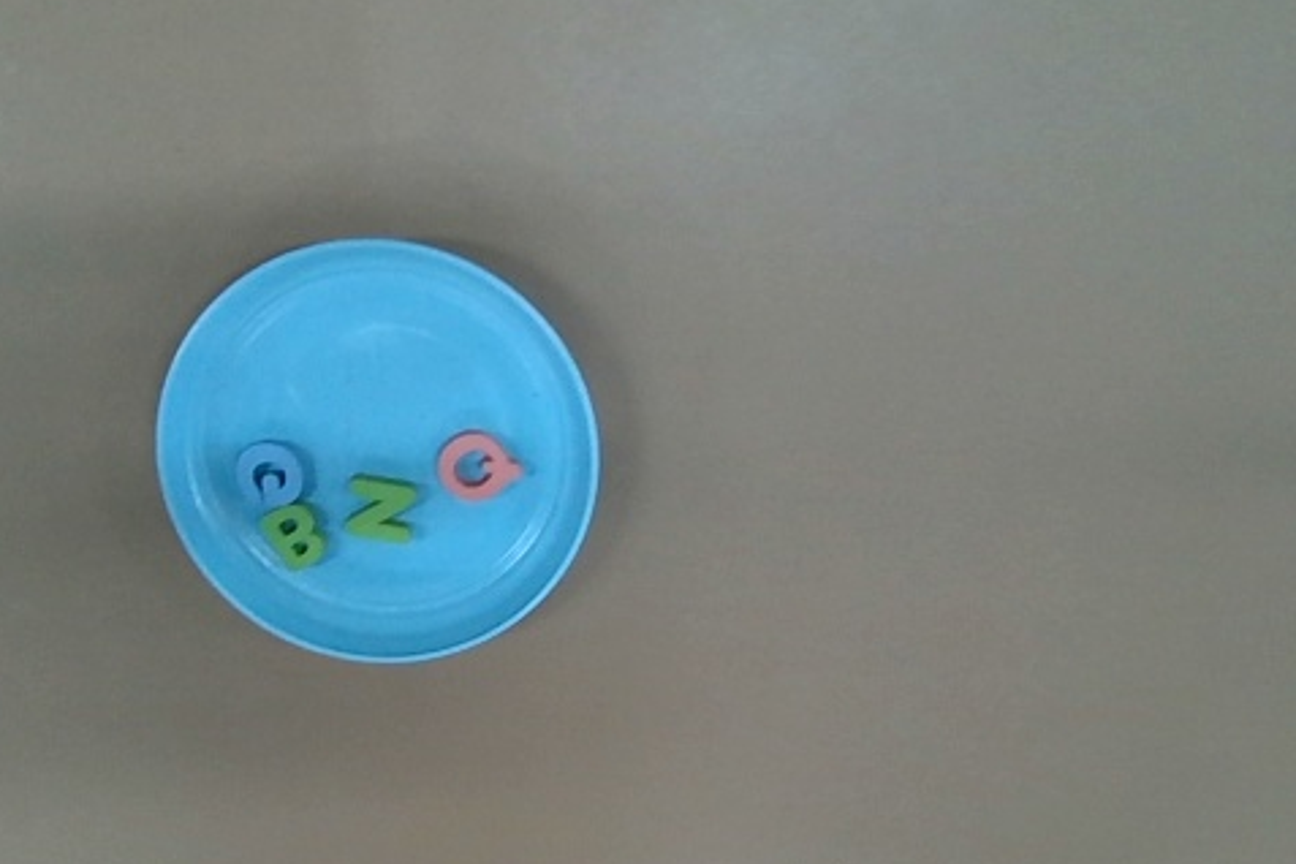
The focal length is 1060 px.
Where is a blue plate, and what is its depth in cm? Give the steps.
Position in the image: (379, 441)
Opposite edges: (223, 296), (534, 607)
Size in pixels = sqrt((534 - 223)**2 + (607 - 296)**2) = 440 px
Actual size ~ 19.7 cm
Distance = focal length * actual size / size in pixels = 1060 * 19.7 / 440 = 47.5 cm
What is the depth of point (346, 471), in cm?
49.6
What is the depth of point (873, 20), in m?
0.435
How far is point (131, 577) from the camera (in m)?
0.519
